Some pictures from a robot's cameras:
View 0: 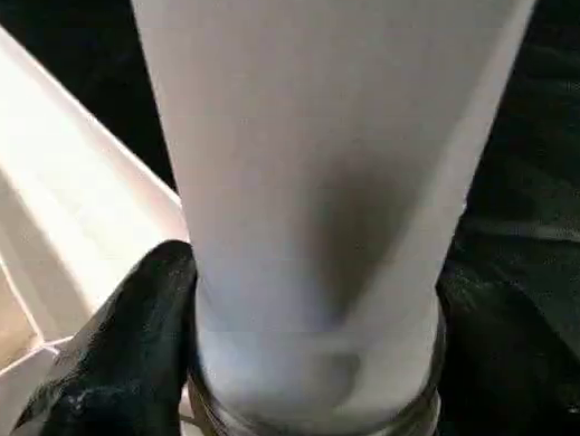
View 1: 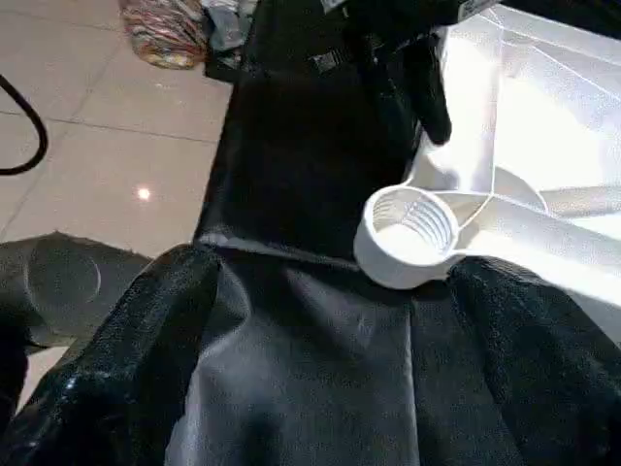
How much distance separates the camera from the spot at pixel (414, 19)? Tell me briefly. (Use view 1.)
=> Somewhere near 20.7 centimeters.
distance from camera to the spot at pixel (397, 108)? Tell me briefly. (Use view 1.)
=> Roughly 24.7 centimeters.
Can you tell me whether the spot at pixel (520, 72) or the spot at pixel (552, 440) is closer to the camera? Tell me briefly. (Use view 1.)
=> Pretty sure it's the spot at pixel (552, 440).
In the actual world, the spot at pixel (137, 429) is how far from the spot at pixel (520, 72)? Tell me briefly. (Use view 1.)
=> It's about 42.3 centimeters.
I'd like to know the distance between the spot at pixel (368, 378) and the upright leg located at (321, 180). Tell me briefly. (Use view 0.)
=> About 4.0 centimeters, straight-line.
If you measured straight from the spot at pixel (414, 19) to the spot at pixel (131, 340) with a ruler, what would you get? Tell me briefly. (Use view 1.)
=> 21.5 centimeters
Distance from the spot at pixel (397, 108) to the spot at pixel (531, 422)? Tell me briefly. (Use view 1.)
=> Just about 21.4 centimeters.
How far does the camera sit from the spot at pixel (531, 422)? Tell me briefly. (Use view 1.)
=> The depth is 6.8 centimeters.
